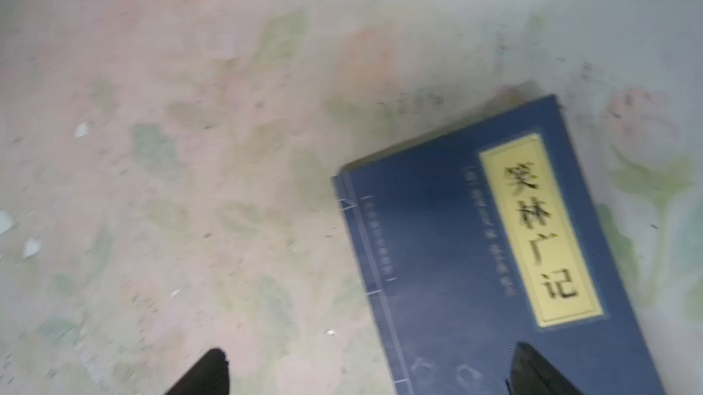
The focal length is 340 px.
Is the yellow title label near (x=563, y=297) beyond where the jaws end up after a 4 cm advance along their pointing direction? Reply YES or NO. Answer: YES
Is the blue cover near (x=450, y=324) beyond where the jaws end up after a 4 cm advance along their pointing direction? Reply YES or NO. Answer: YES
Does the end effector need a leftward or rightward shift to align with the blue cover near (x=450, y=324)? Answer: Right
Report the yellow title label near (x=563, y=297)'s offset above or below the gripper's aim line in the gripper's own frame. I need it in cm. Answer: 4.5 cm down
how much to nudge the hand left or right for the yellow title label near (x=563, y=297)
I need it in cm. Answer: 10.4 cm to the right
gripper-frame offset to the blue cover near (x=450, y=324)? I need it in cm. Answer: 5.0 cm to the right / 6.7 cm down / 6.9 cm forward
